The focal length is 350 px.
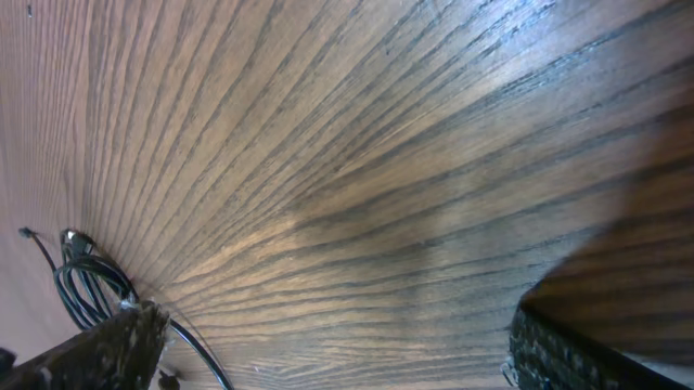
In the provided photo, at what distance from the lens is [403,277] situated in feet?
0.38

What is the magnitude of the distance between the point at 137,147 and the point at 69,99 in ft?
0.22

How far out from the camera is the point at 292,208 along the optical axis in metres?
0.13

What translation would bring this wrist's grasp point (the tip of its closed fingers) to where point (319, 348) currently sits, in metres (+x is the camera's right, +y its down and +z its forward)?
(-0.011, 0.037, 0.068)

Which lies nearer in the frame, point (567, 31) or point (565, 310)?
point (567, 31)

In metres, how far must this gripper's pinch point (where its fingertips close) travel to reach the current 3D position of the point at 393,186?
0.04

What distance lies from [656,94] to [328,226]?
93 millimetres

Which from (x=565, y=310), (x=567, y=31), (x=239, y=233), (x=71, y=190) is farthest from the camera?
(x=71, y=190)

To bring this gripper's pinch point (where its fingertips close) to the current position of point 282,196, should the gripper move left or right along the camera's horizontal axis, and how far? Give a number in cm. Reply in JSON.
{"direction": "left", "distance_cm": 2.3}

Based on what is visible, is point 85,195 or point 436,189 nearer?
point 436,189

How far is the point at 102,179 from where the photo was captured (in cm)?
23.0

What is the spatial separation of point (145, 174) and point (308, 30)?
0.14 meters

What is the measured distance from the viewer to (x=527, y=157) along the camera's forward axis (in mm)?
78

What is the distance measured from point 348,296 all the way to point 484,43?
0.10m

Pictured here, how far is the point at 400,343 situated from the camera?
0.13 metres

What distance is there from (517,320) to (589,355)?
0.083 feet

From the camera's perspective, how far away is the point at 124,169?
20.4 centimetres

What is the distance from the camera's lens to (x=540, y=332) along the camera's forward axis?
82 mm

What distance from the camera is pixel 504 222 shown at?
3.45 inches

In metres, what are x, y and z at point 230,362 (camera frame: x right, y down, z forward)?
(-0.077, 0.114, 0.236)

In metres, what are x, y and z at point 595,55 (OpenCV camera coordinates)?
(0.047, -0.026, 0.064)

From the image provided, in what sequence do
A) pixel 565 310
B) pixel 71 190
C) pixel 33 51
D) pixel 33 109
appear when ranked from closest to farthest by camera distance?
pixel 565 310, pixel 33 51, pixel 33 109, pixel 71 190

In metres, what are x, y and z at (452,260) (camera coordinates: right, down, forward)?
(0.031, 0.019, 0.101)

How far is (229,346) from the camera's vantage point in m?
0.22

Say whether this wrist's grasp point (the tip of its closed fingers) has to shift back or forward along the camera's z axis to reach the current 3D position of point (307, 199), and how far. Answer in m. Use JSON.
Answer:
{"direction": "forward", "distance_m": 0.030}

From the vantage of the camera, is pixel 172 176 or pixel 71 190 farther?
pixel 71 190
